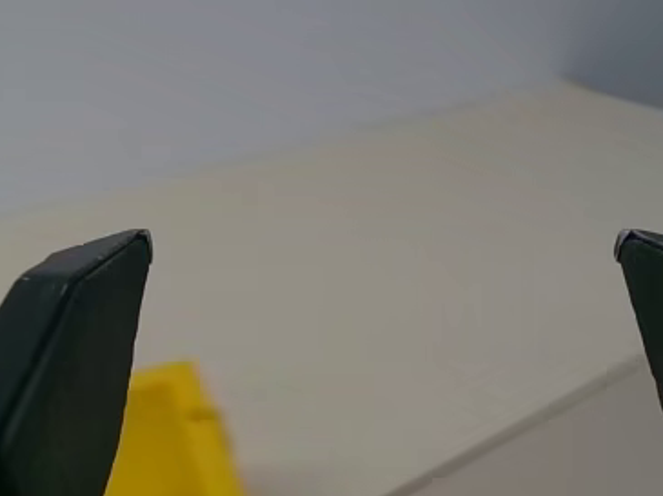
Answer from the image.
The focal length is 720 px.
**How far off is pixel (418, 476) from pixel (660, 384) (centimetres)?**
Around 23.3 centimetres

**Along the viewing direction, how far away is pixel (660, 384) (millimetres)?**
Around 90 millimetres

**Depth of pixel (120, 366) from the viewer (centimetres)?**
Around 8.6 centimetres

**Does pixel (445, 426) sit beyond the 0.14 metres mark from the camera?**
Yes

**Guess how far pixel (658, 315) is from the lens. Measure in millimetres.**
Around 91 millimetres

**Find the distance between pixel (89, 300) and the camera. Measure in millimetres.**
Around 77 millimetres

